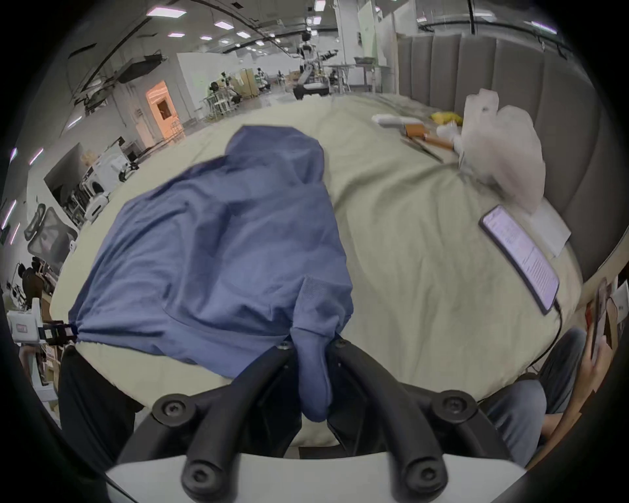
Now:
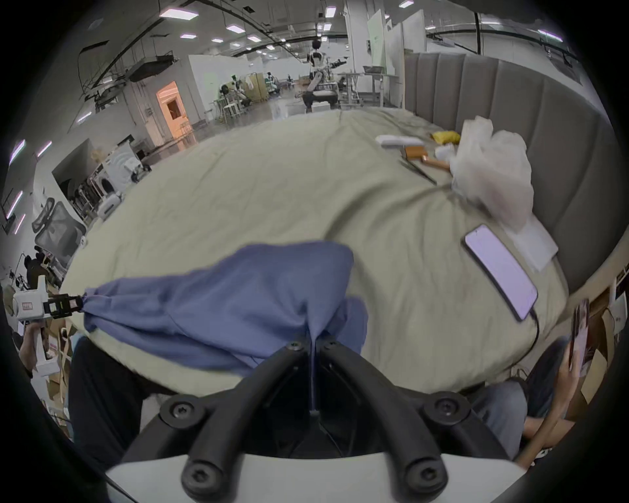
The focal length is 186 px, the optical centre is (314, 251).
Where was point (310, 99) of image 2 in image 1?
[301, 92]
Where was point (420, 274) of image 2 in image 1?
[440, 258]
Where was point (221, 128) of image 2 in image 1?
[211, 123]
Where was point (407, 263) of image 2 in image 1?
[424, 246]
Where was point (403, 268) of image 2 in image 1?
[420, 251]
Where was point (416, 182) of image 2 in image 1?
[421, 160]
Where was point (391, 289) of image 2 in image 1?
[409, 278]
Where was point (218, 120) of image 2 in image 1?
[209, 117]
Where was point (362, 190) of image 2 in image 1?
[363, 167]
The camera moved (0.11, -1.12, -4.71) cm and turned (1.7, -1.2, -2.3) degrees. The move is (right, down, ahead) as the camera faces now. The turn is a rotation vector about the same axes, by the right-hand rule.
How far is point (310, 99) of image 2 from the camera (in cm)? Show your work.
Match in image 1: (301, 92)
Lens distortion: too large to triangulate
Estimated depth ~ 289.4 cm
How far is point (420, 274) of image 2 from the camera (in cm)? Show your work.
Match in image 1: (440, 258)
Lens distortion: too large to triangulate
Estimated depth ~ 21.2 cm
